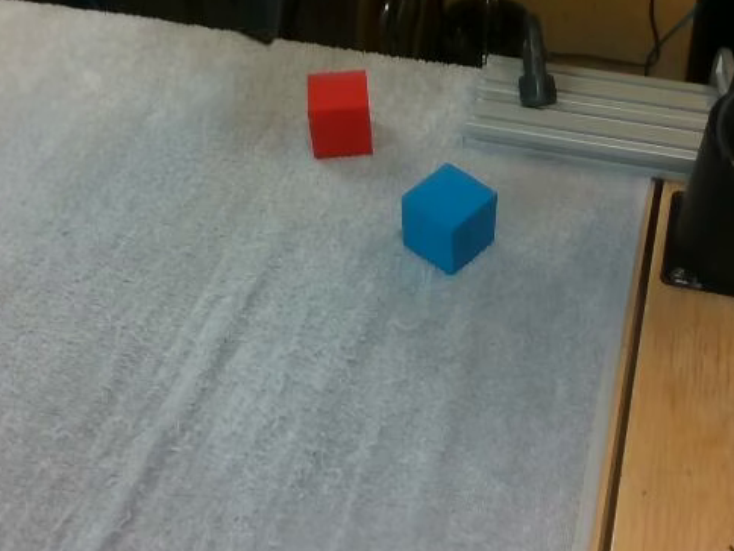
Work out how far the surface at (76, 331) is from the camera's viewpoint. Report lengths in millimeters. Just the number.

487

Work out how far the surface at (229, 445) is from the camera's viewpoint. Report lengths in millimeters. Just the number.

440

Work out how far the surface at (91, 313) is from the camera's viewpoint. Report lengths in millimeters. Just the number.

494

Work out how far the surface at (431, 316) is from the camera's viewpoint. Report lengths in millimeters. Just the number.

485

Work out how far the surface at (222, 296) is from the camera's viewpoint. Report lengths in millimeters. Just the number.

498

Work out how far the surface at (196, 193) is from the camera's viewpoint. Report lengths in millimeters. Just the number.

549

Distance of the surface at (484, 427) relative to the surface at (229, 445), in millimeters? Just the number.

122

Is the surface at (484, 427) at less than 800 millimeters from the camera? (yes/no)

Yes

